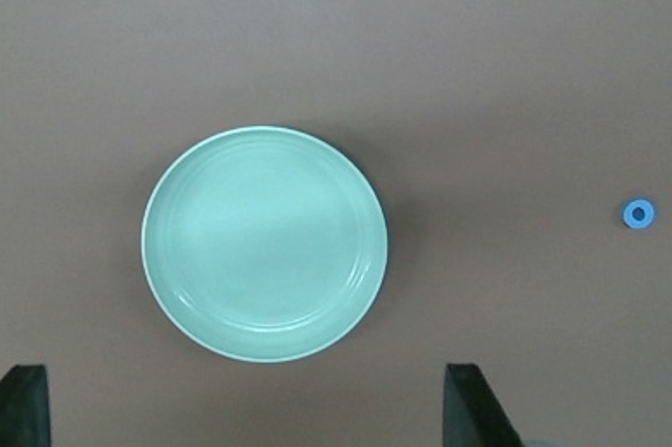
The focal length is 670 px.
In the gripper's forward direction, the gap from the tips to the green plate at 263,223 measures 38.8 cm.
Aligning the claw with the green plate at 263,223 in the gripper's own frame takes 1.3 cm left and 5.2 cm down.
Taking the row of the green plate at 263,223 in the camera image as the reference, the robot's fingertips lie below it.
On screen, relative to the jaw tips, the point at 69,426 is lower.
